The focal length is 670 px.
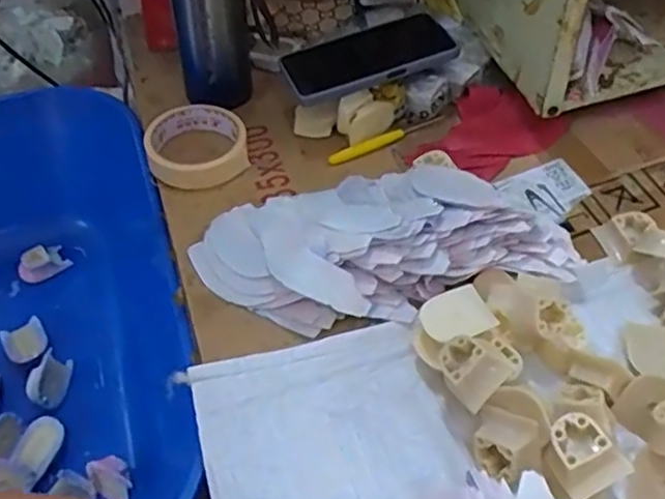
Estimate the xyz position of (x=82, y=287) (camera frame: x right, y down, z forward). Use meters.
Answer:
(-0.296, 0.044, 0.804)

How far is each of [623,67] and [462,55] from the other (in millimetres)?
151

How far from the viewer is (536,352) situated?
0.487 meters

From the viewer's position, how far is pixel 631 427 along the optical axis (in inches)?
17.60

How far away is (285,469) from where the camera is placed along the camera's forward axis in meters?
0.448

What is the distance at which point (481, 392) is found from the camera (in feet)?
1.422

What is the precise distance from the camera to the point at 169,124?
640 mm

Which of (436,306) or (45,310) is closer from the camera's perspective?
(436,306)

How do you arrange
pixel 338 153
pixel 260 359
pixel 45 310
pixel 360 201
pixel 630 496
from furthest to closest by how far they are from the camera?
pixel 45 310 > pixel 338 153 > pixel 360 201 > pixel 260 359 > pixel 630 496

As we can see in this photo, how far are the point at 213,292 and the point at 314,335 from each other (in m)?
0.091

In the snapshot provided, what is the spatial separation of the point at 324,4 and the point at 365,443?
459 mm

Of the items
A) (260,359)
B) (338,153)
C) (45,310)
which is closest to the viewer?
(260,359)

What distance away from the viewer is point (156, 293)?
734mm

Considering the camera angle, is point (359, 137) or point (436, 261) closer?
point (436, 261)

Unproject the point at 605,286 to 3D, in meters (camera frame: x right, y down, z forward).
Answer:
(0.219, 0.029, 0.535)

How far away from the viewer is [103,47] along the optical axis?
3.636 ft

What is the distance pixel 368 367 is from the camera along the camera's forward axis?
0.494 m

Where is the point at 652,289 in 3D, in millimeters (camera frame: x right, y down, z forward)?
(246, 31, 512)

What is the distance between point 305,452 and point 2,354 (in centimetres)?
44.9

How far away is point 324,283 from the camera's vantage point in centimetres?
50.0

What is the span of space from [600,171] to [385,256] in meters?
0.237

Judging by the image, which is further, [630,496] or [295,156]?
[295,156]

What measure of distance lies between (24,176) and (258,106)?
0.370 meters
